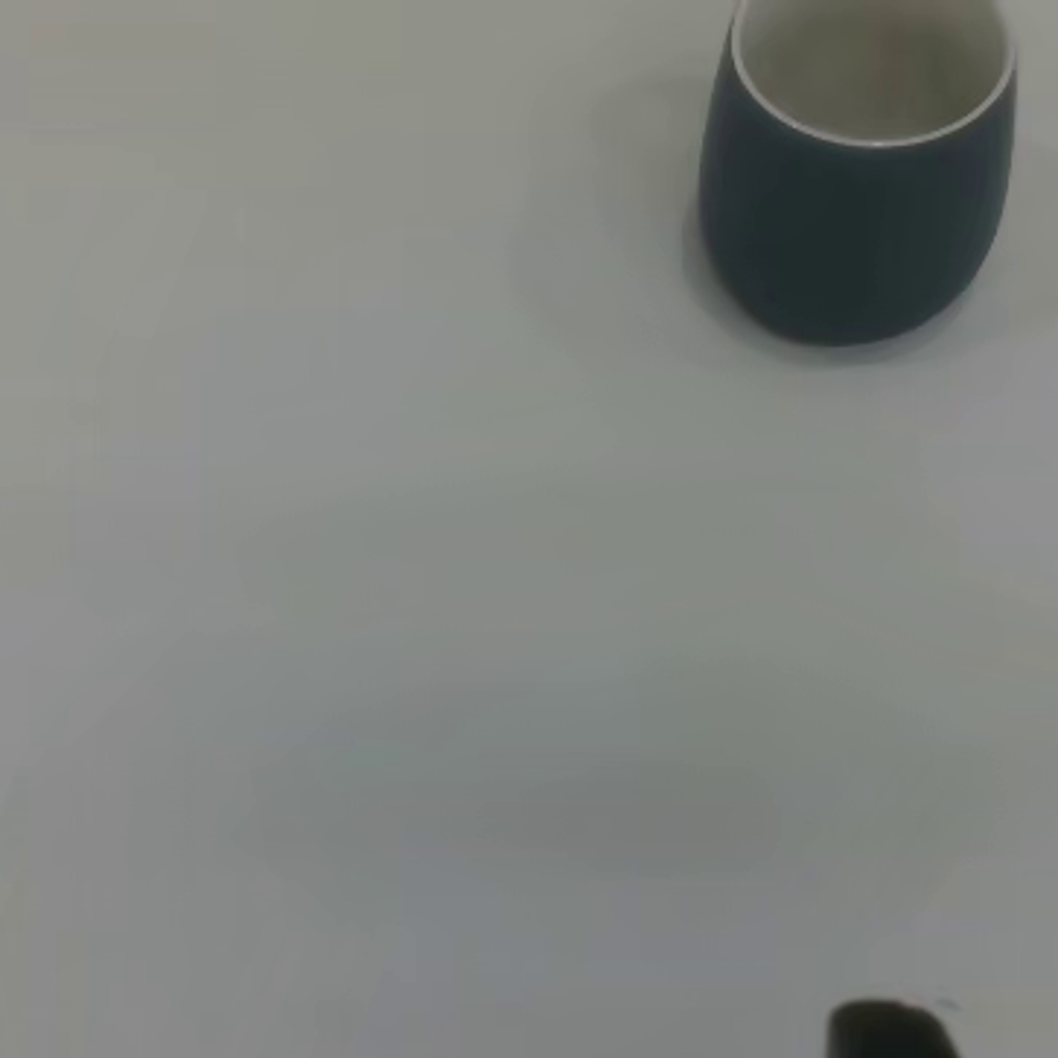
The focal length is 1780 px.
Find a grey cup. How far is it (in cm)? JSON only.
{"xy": [858, 161], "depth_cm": 47.3}
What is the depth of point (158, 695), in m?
0.510
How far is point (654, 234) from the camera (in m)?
0.578
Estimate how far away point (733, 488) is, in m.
0.536
